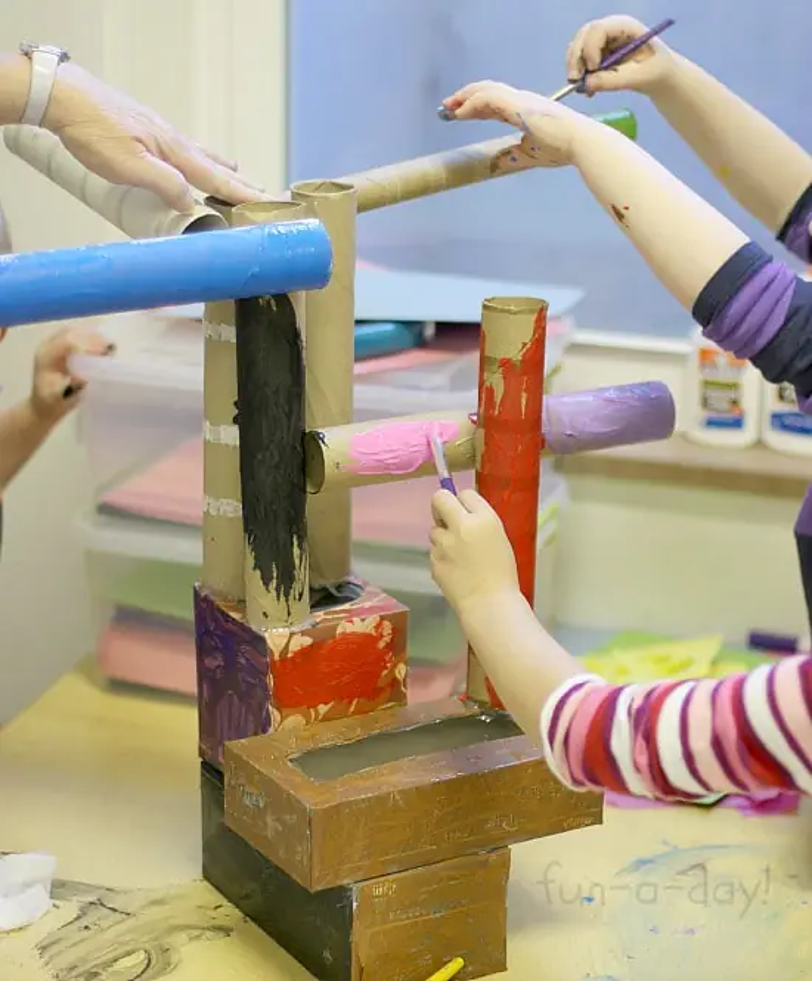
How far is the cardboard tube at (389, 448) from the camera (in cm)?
159.5
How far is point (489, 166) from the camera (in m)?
1.709
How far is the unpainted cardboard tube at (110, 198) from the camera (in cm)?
167.2
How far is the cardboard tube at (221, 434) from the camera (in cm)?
164.4
